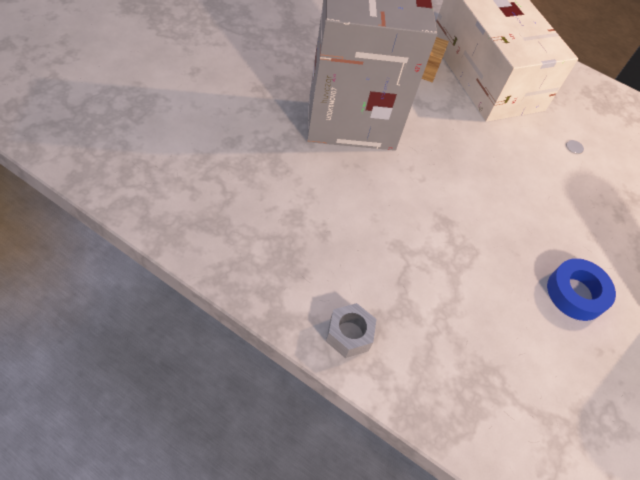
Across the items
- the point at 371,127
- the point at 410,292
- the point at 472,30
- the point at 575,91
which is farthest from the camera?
the point at 575,91

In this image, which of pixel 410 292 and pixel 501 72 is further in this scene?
pixel 501 72

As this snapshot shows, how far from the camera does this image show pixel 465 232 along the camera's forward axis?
1.862 ft

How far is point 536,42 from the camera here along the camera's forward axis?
24.52 inches

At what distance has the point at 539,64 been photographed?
1.977 feet

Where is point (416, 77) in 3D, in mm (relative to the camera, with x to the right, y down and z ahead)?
(93, -156, 529)

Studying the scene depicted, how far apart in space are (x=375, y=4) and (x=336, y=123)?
12.7cm

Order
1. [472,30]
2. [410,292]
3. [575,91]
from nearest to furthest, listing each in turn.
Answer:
[410,292]
[472,30]
[575,91]

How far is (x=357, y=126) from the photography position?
1.920 feet

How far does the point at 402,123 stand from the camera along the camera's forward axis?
1.905 ft

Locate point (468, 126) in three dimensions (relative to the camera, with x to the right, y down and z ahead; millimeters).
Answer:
(176, -134, 653)

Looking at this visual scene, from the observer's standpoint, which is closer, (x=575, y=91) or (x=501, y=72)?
(x=501, y=72)

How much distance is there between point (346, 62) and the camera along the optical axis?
515 mm

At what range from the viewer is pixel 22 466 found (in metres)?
1.05

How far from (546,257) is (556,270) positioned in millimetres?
30

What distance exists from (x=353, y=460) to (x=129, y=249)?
0.80 m

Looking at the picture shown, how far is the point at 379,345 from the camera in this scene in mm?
488

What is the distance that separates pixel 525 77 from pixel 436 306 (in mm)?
287

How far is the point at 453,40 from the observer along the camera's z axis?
686 millimetres

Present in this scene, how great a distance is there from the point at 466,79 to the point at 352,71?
21.8 cm

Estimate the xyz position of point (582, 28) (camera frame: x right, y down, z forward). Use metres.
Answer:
(0.989, -0.797, 2.078)

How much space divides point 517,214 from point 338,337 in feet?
0.84
